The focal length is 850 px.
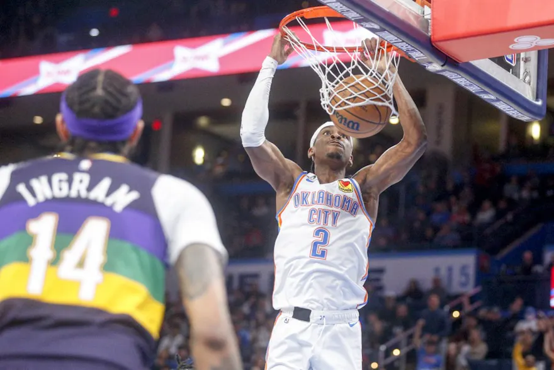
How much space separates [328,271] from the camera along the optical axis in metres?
5.18

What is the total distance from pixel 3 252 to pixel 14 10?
20860 millimetres

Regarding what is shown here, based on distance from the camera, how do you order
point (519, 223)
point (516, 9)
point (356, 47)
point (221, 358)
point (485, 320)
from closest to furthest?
point (221, 358), point (516, 9), point (356, 47), point (485, 320), point (519, 223)

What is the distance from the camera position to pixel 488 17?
16.6ft

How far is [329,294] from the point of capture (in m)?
5.14

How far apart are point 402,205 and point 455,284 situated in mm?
2943

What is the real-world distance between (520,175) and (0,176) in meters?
15.8

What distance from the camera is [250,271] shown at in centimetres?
1731

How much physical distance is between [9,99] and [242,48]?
9.59 meters

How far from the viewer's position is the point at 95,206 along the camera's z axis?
251 centimetres

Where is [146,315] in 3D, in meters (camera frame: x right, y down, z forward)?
(-0.38, 0.38, 2.47)

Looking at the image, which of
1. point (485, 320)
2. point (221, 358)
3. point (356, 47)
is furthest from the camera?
point (485, 320)

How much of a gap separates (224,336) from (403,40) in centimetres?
309

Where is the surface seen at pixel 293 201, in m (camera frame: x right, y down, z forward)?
(0.10, 0.11, 5.54)

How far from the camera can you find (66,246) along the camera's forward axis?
8.05 feet

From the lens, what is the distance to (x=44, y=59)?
18016 mm

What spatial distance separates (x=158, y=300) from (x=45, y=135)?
2345cm

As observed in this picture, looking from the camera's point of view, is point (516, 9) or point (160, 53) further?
point (160, 53)

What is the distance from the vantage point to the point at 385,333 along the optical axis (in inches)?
527

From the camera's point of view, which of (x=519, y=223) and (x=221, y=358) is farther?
(x=519, y=223)

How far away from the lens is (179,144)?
2353 centimetres

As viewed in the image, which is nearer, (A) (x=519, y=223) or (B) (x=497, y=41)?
(B) (x=497, y=41)

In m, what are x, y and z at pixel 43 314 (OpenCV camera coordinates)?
(-0.65, 0.36, 2.37)
